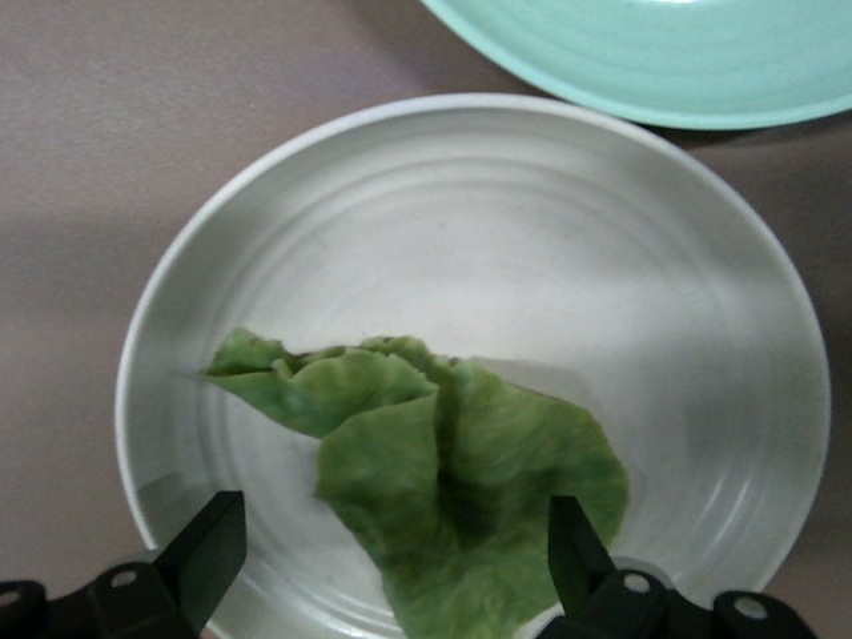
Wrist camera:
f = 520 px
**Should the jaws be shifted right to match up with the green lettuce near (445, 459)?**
Yes

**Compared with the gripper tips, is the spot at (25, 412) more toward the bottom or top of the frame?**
Top

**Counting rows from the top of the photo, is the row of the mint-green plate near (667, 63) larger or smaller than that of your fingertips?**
Smaller

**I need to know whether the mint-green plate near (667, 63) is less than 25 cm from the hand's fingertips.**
Yes

